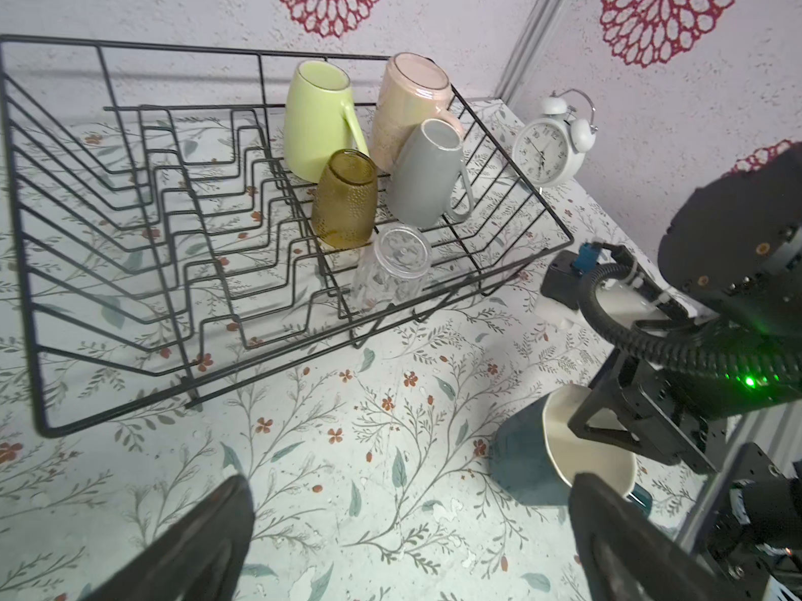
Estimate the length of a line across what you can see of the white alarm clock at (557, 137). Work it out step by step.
Real size ≈ 10.0 cm
Opposite edges: (534, 119), (583, 157)
Size in pixels = √((583 - 534)² + (157 - 119)²) = 62 px
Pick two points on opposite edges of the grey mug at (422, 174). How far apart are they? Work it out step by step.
Real size ≈ 9.3 cm
Opposite edges: (390, 181), (465, 166)
Size in pixels = √((465 - 390)² + (181 - 166)²) = 76 px
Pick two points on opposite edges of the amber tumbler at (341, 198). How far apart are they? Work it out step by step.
Real size ≈ 6.3 cm
Opposite edges: (316, 195), (376, 203)
Size in pixels = √((376 - 316)² + (203 - 195)²) = 61 px
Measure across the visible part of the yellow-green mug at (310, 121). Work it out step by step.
Real size ≈ 8.5 cm
Opposite edges: (283, 128), (354, 111)
Size in pixels = √((354 - 283)² + (128 - 111)²) = 73 px
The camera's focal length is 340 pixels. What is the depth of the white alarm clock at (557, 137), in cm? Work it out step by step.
Depth = focal length × real size / size in pixels = 340 × 10.0 / 62 = 54.8 cm
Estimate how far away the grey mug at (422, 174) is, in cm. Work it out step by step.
Depth = focal length × real size / size in pixels = 340 × 9.3 / 76 = 41.6 cm
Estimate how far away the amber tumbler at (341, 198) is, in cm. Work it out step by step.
Depth = focal length × real size / size in pixels = 340 × 6.3 / 61 = 35.1 cm
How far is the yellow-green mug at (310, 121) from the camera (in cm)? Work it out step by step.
Depth = focal length × real size / size in pixels = 340 × 8.5 / 73 = 39.6 cm
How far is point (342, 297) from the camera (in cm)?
36.4
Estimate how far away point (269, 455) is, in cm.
29.0
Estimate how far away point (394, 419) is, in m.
0.338
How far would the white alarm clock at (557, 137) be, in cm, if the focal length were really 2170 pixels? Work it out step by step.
Depth = focal length × real size / size in pixels = 2170 × 10.0 / 62 = 350.0 cm
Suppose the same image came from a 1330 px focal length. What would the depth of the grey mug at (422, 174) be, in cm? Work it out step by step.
Depth = focal length × real size / size in pixels = 1330 × 9.3 / 76 = 162.8 cm
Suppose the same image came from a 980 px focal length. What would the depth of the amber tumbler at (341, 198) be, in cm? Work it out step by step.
Depth = focal length × real size / size in pixels = 980 × 6.3 / 61 = 101.2 cm
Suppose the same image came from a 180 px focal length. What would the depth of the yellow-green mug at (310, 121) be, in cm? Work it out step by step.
Depth = focal length × real size / size in pixels = 180 × 8.5 / 73 = 21.0 cm
